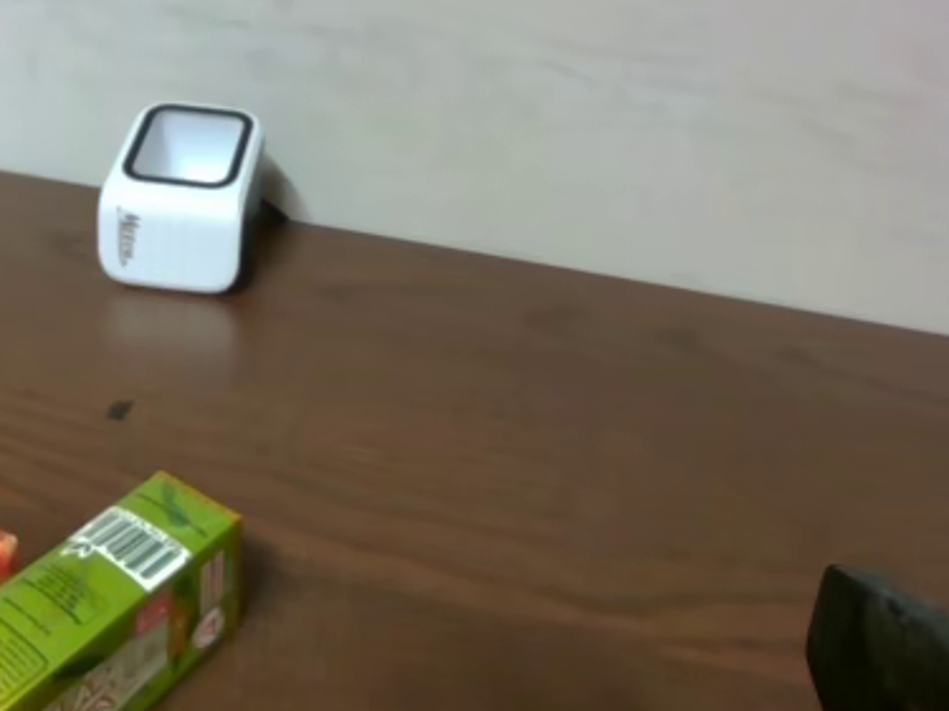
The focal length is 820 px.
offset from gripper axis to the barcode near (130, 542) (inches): left: 3.0 / down: 3.4
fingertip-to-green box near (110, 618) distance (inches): 6.1
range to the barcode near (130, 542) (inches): 9.8
